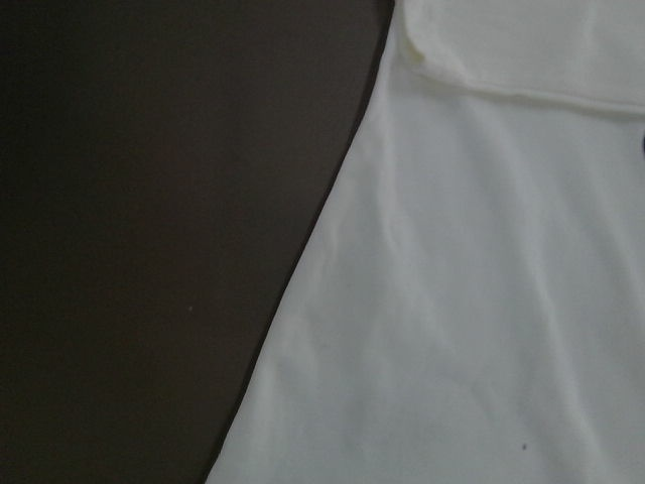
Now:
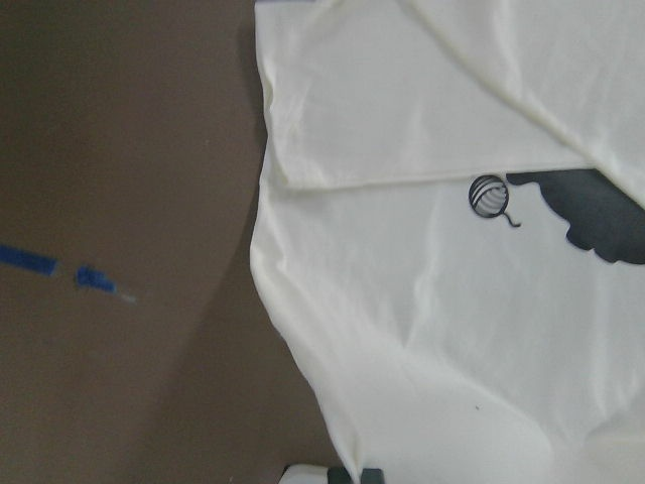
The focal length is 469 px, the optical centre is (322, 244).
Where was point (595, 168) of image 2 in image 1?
out of view
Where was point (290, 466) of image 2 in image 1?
out of view
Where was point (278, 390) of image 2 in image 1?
out of view
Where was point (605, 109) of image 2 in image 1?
out of view
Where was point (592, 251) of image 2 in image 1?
out of view
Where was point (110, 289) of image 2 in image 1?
out of view
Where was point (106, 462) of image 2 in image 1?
out of view
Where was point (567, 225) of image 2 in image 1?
out of view
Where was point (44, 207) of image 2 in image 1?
out of view
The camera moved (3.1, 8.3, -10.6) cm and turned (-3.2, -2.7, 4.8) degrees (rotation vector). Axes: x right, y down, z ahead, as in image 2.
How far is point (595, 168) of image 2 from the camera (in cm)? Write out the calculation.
Match in image 1: out of view, so can't triangulate
Depth ≈ 34.7 cm
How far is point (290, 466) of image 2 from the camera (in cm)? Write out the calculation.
Match in image 1: out of view, so can't triangulate
Depth ≈ 31.8 cm
